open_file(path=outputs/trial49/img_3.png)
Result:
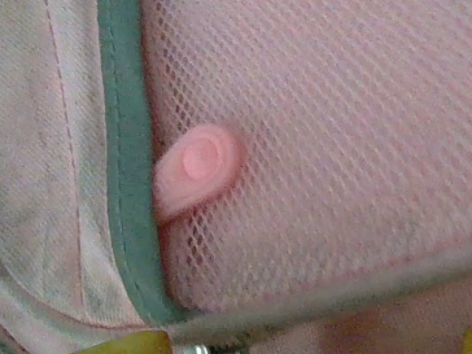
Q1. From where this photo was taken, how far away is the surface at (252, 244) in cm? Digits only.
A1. 9.8

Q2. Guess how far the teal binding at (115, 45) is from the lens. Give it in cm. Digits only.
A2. 11.7

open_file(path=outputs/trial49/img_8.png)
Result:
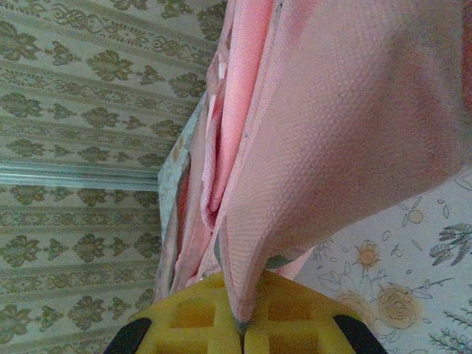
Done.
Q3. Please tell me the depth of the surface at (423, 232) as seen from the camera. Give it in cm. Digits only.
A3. 18.6

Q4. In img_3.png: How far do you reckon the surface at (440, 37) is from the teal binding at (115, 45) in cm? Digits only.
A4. 7.0

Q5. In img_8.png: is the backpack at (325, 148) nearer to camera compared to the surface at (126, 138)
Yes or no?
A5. Yes

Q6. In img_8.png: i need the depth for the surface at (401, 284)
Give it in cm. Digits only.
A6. 19.5

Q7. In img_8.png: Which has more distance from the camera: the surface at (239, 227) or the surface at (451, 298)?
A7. surface at (451, 298)

